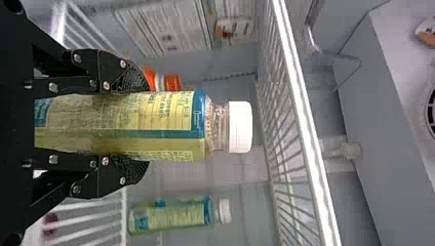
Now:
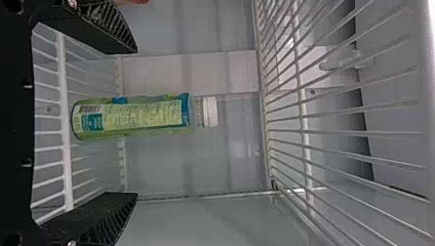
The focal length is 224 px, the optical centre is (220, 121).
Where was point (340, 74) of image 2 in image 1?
[335, 162]
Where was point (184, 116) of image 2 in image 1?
[205, 216]
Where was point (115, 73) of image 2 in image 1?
[155, 171]
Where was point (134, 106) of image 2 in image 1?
[170, 208]
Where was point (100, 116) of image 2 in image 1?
[147, 219]
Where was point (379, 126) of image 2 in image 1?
[378, 210]
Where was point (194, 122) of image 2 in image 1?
[214, 220]
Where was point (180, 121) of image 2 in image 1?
[202, 221]
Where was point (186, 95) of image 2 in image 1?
[207, 200]
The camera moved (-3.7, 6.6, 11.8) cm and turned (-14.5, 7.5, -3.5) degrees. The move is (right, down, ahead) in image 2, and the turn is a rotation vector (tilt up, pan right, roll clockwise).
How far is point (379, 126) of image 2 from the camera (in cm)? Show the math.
Match in image 1: (378, 210)
Lens distortion: small
Corrected for the turn = (378, 210) rotated by (14.5, -7.5, 3.5) degrees = (326, 152)
Disparity in x = 326 − 379 = -53 px
Pixels from centre = 326 − 220 = 106 px
Depth = (focal length × move right − pixels from centre × move ahead) / disparity = (224 × (-3.7) − 106 × 11.8) / (-53) = (-828.8 − 1250.8) / (-53) = -2079.6 / (-53) = 39.2 cm
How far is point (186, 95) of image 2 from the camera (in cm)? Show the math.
Match in image 1: (207, 200)
Lens distortion: small
Corrected for the turn = (207, 200) rotated by (14.5, -7.5, 3.5) degrees = (176, 139)
Disparity in y = 139 − 95 = 44 px
Pixels from centre = 139 − 121 = 18 px
Depth = (focal length × move down − pixels from centre × move ahead) / disparity = (224 × 6.6 − 18 × 11.8) / 44 = (1478.4 − 212.4) / 44 = 1266 / 44 = 28.8 cm
